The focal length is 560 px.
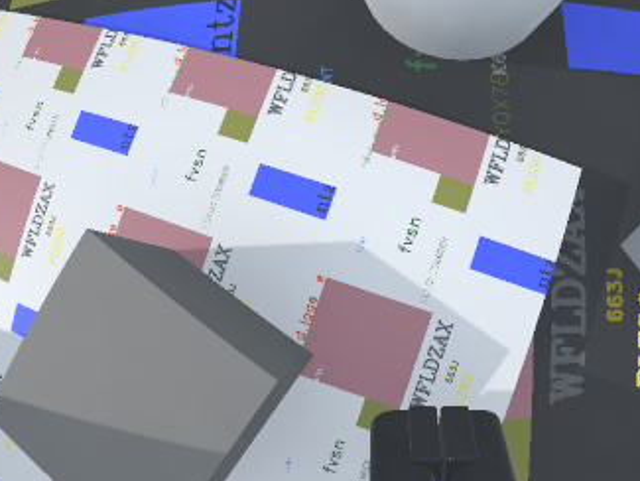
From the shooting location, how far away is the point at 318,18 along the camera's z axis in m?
0.164

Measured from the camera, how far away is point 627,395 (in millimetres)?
140

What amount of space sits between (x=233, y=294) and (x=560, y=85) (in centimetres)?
11.2

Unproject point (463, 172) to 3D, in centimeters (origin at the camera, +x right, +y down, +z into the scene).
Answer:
(3.5, -1.7, 13.2)

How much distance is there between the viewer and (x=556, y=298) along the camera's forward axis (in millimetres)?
146

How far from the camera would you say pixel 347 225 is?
134mm

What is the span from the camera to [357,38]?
0.161m

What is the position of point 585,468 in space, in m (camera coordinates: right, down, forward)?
(0.077, 0.066, 0.139)

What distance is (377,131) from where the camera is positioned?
135 mm

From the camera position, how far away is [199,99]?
142 mm

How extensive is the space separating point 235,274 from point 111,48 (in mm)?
76

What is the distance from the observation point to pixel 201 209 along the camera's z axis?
0.455 feet

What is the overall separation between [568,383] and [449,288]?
2.00 inches
